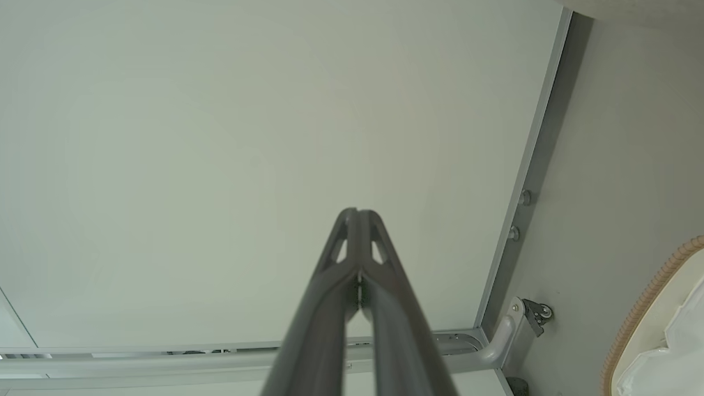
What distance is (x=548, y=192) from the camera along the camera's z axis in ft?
2.439

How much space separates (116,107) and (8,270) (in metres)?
0.489

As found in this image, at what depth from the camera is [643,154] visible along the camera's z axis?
513 mm

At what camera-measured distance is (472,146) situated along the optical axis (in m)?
0.680

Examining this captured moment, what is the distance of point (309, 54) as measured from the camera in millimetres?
578

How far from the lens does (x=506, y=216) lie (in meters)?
0.772

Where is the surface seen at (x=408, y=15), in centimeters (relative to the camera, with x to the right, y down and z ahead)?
(9.4, -30.2, 55.6)

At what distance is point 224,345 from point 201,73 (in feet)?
2.283

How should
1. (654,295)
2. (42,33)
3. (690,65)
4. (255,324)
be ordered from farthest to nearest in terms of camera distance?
1. (255,324)
2. (42,33)
3. (690,65)
4. (654,295)

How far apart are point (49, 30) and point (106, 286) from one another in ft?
1.789

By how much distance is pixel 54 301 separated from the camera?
2.539 feet

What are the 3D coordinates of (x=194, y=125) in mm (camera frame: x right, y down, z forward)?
(-290, -134, 616)

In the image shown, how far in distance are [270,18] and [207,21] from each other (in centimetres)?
10.2

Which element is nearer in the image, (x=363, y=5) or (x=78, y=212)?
(x=363, y=5)

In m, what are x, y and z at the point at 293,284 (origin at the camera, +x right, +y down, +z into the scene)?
(-0.141, 0.209, 0.821)

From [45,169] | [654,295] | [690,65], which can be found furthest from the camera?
[45,169]

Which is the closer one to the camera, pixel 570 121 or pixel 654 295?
pixel 654 295

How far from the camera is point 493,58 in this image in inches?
23.51

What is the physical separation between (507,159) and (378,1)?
399mm

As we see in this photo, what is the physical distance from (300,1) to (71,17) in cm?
36.6

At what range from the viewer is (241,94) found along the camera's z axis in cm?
60.0

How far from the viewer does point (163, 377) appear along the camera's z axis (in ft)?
2.507
